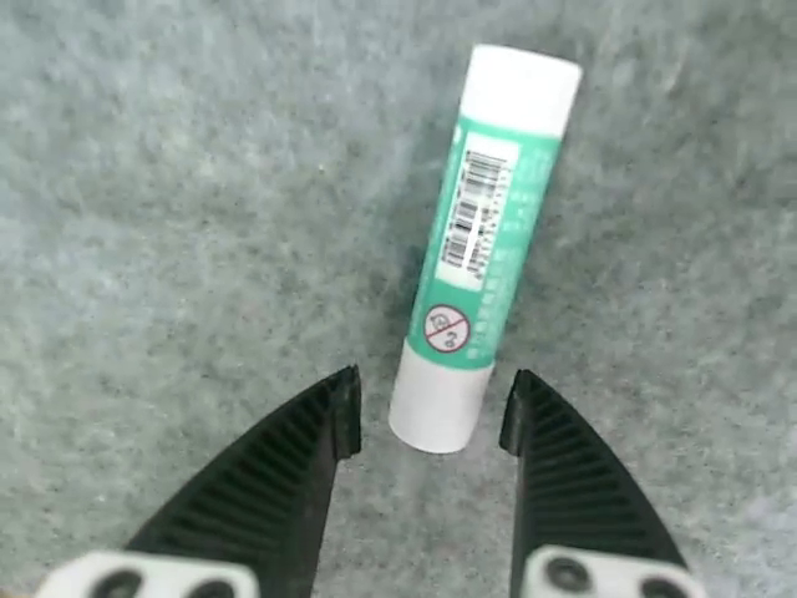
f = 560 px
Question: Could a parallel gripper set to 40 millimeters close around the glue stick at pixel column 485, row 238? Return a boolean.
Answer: true

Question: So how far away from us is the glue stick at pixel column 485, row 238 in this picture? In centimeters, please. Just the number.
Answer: 11.1

